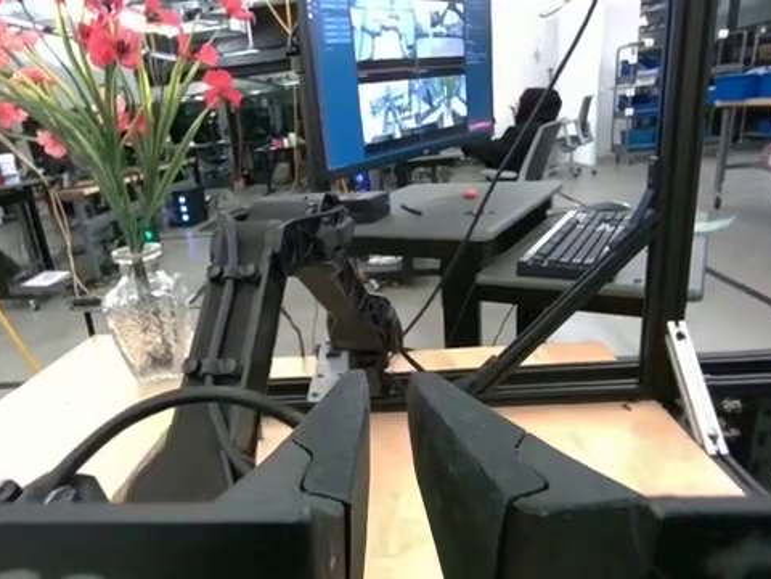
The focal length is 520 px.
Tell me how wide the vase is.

7.4 cm

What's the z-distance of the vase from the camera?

47.7 cm

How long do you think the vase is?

13.2 cm

